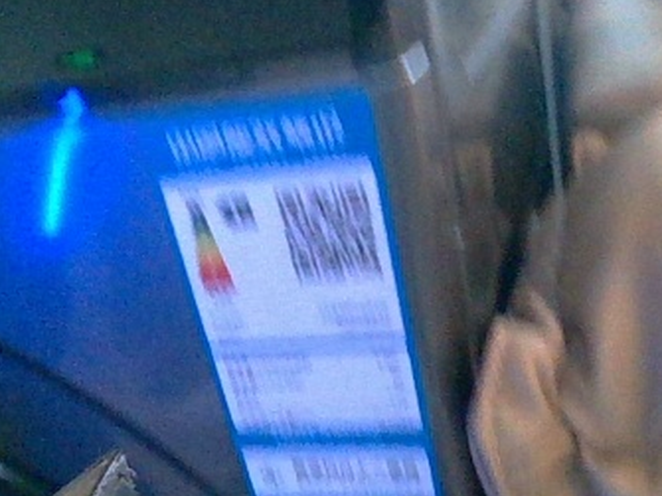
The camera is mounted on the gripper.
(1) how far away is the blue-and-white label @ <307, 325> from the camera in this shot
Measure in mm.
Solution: Estimated at 234 millimetres.
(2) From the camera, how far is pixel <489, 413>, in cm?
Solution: Pixel <489, 413> sits about 22 centimetres away.
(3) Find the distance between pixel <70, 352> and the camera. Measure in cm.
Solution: Its depth is about 27 centimetres.
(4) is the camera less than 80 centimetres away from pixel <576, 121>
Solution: Yep
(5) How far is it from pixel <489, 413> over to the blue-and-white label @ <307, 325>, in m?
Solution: Around 0.06 metres.
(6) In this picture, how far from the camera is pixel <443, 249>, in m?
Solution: The depth is 0.23 metres.
